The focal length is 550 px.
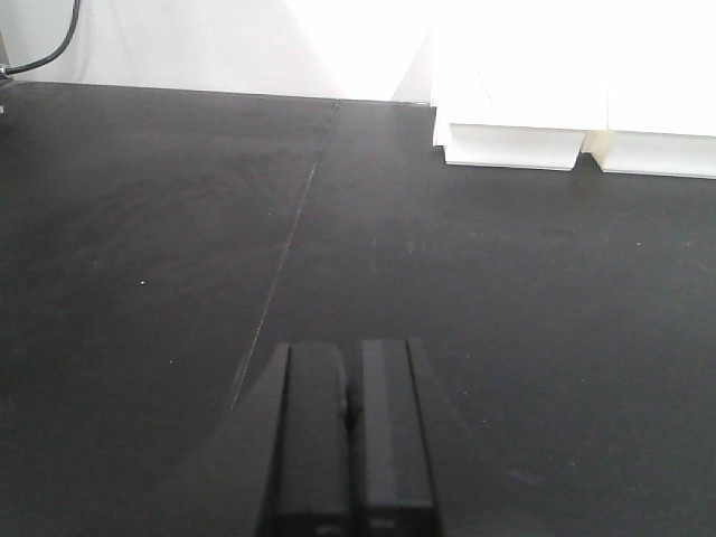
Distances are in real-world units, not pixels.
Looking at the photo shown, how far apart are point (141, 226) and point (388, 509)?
1.403ft

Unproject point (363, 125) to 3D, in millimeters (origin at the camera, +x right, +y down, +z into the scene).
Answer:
(21, -145, 673)

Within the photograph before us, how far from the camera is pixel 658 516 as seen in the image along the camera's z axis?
25.8 centimetres

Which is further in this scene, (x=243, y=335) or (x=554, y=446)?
(x=243, y=335)

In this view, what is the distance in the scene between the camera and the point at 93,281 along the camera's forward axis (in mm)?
391

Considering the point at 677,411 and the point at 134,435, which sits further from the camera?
the point at 677,411

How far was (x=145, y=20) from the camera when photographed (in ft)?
2.433

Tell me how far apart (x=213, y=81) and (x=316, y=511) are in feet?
2.550

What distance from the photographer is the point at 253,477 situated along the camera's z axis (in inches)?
2.84

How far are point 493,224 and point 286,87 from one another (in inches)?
16.40

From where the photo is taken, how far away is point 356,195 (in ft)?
1.696

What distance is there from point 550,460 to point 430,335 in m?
0.103

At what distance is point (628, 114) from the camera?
530 mm

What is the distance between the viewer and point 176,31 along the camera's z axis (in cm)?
74.6

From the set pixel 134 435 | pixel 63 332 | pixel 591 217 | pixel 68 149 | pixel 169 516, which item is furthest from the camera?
pixel 68 149

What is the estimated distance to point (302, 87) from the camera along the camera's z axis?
2.534ft

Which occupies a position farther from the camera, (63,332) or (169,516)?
(63,332)

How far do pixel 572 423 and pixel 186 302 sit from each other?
0.249m

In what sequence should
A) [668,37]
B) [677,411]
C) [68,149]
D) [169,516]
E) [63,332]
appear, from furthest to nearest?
[668,37] → [68,149] → [63,332] → [677,411] → [169,516]

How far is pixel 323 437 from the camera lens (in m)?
0.084

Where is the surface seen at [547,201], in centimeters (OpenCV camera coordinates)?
(18.7, -3.9, 51.4)

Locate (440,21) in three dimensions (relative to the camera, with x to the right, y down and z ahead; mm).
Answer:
(119, -282, 702)

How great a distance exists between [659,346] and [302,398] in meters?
0.336
